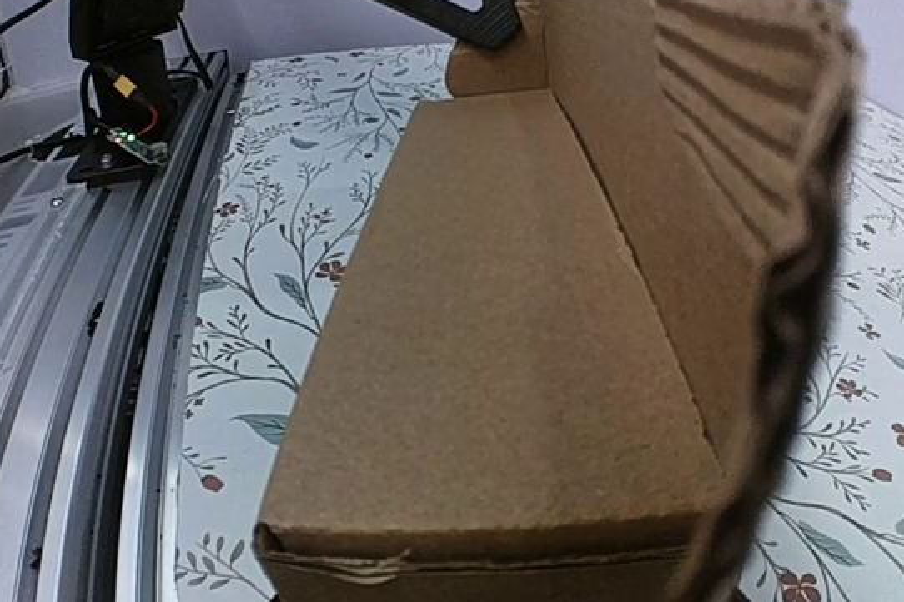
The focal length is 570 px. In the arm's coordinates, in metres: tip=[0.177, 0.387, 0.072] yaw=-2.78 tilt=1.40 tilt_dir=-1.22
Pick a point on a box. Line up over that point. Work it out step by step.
Box: pixel (539, 431)
Spot straight below the gripper: (502, 546)
Offset right in the image: about 0.002 m
Offset up in the image: about -0.008 m, ignoring height (the point only appears above the landing spot because of the viewpoint)
Image right, in the arm's axes = (cos(yaw), sin(yaw)) = (cos(-2.78), sin(-2.78)) = (-0.935, -0.354)
Image up, in the arm's axes = (-sin(yaw), cos(yaw)) = (0.354, -0.935)
Move = offset right * image right + offset up * image up = 0.002 * (-0.935, -0.354) + (-0.008) * (0.354, -0.935) = (-0.005, 0.007) m
Goal = tip + move = (0.177, 0.387) + (-0.005, 0.007) = (0.172, 0.394) m
Distance to move = sqrt((-0.005)^2 + 0.007^2) = 0.009 m
Lined up already (within 0.02 m)? 0.009 < 0.02, so yes
